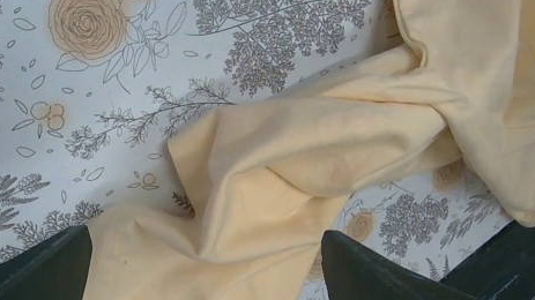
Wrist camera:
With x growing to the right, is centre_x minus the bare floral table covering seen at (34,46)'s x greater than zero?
yes
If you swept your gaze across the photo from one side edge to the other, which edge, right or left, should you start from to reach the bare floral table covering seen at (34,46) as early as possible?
left
